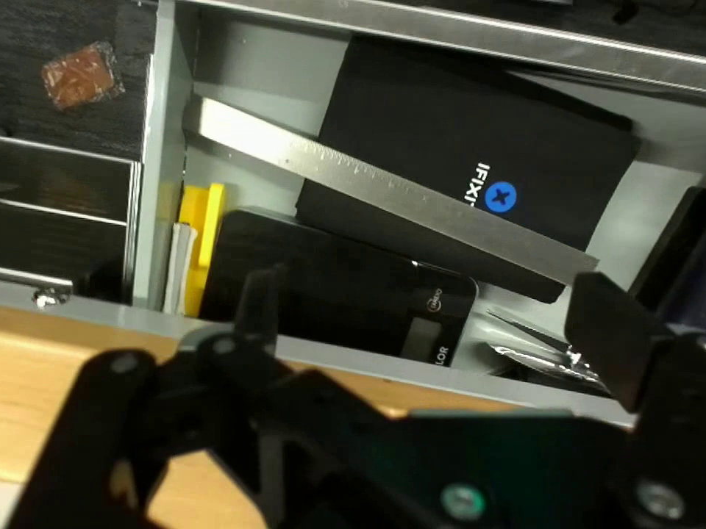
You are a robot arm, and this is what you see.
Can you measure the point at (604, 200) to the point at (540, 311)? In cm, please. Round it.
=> 10
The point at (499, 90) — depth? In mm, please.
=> 372
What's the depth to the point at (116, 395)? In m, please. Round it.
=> 0.09
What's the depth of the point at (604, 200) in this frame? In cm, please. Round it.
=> 38
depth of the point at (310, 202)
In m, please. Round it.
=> 0.40
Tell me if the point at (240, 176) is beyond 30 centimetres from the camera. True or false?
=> True
